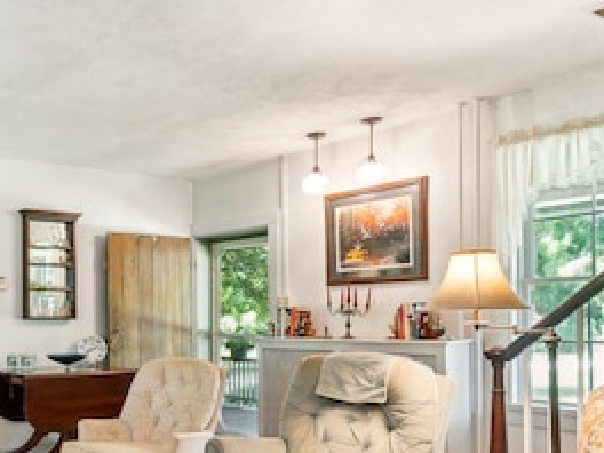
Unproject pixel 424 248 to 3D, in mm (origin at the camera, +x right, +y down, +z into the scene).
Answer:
(735, 162, 4800)

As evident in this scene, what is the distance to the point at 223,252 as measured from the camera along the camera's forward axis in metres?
6.53

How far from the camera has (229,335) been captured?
6.33 m

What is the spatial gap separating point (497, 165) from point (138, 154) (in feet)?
8.10

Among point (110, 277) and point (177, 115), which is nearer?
point (177, 115)

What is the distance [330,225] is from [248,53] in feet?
6.75

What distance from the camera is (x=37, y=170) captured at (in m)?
5.34

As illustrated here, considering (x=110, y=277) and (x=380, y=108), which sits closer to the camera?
(x=380, y=108)

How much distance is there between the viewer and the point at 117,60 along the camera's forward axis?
3407mm

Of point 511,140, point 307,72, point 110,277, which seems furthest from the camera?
point 110,277

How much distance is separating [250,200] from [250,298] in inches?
36.3

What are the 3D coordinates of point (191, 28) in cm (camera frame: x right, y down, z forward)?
(-50, -85, 312)

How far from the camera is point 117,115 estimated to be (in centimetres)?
429

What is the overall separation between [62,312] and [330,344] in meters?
2.17

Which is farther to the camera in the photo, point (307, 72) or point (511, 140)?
point (511, 140)

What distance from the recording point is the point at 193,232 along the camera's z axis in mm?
6369

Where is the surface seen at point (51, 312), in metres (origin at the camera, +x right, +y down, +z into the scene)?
(-2.00, 0.67, 5.29)

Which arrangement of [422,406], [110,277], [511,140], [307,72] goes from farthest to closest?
[110,277]
[511,140]
[307,72]
[422,406]

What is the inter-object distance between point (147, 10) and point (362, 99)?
176 centimetres

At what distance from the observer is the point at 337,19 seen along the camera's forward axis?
3.19 meters

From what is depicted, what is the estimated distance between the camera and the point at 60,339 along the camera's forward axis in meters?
5.35

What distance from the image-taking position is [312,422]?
3.13 meters

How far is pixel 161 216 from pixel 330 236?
1.69 metres
